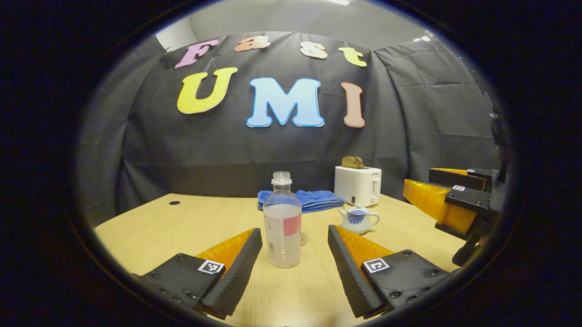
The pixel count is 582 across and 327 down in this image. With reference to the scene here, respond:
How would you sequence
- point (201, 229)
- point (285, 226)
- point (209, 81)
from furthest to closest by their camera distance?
point (209, 81) > point (201, 229) > point (285, 226)

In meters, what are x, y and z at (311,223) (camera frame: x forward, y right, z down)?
(0.391, 0.059, 0.187)

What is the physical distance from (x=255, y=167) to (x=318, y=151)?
0.935 feet

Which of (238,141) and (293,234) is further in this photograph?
(238,141)

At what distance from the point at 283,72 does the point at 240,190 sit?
0.670 m

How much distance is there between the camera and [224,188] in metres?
0.587

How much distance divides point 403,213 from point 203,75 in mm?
1164

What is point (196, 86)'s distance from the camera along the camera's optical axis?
0.534m

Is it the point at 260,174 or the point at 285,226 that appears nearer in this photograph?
the point at 285,226

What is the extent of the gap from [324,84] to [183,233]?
0.877 metres

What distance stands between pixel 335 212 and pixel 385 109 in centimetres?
62.6

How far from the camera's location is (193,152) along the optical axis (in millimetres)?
574

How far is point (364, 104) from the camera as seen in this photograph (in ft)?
1.978

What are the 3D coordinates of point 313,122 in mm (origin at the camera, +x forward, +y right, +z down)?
(596, 97, -219)

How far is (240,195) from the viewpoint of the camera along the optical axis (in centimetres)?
59.3

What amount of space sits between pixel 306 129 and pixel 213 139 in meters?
0.425

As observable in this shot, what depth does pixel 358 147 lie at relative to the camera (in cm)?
63.0

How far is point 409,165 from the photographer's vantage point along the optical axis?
53.2 centimetres

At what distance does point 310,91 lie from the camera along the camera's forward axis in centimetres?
59.5

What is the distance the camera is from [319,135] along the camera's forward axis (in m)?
0.618

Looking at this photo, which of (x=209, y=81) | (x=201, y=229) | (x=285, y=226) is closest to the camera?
(x=285, y=226)

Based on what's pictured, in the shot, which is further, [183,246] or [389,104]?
[389,104]

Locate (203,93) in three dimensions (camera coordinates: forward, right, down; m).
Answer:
(0.541, -0.438, -0.416)
